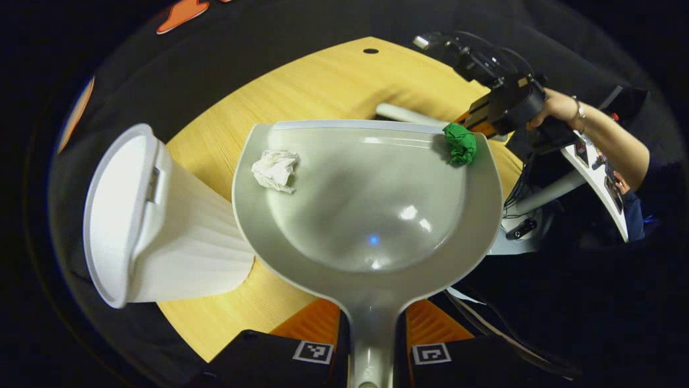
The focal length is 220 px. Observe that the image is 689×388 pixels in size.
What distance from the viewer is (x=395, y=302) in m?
0.10

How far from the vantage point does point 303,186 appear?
0.517 ft

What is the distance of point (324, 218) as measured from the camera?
152 millimetres

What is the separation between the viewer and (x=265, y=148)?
0.16 m

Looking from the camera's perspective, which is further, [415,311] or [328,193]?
[328,193]

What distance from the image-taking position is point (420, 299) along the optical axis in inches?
3.96

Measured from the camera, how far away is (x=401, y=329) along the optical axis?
7.9 cm

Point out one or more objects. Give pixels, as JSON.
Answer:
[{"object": "wooden desktop", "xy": [316, 94]}]

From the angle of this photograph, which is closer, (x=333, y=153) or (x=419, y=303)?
(x=419, y=303)

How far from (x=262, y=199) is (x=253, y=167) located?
0.093 feet

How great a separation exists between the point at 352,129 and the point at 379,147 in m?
0.03

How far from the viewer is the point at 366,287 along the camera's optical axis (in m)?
0.12

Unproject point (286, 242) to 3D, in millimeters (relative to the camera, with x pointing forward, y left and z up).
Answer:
(145, 43, -39)

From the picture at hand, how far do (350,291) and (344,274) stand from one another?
1.9cm

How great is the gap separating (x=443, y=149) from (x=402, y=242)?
0.294 ft

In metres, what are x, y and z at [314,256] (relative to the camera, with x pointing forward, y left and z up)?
(0.143, 0.022, -0.051)

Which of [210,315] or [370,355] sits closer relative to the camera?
[370,355]

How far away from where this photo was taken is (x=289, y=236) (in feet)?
0.49
